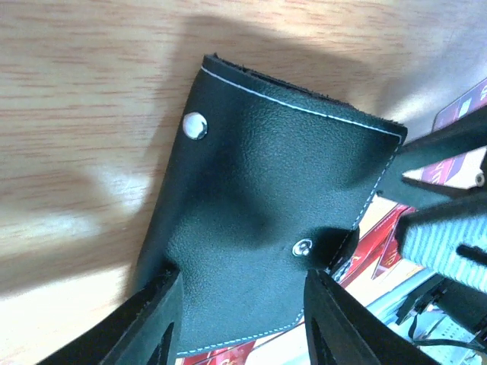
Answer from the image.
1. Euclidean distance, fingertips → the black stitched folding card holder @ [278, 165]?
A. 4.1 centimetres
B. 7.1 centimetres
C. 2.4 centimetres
A.
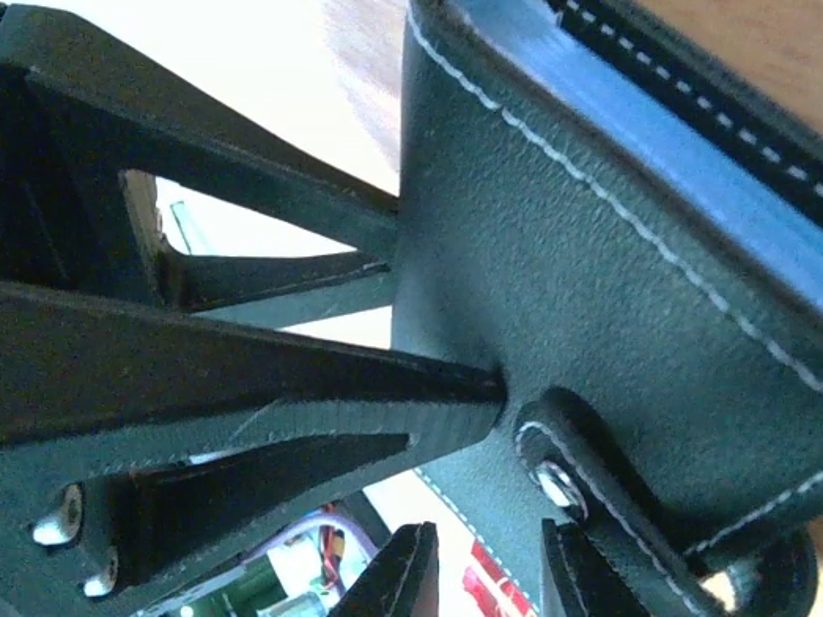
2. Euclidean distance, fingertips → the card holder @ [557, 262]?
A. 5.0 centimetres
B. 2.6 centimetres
A.
